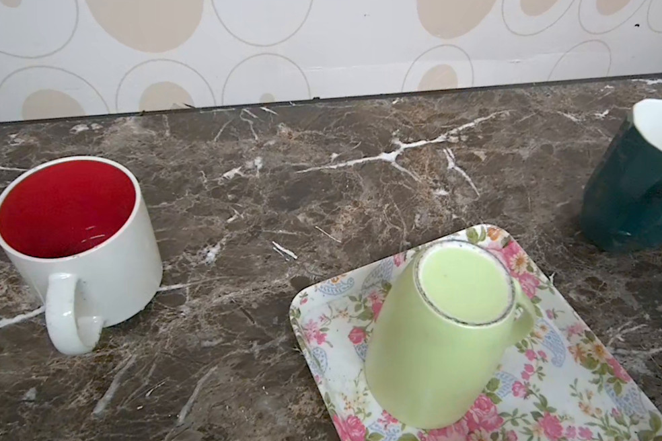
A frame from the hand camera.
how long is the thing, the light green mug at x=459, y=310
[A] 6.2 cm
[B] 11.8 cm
[B] 11.8 cm
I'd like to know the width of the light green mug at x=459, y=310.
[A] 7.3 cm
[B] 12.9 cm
[A] 7.3 cm
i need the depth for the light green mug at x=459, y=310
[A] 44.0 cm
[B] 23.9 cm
[B] 23.9 cm
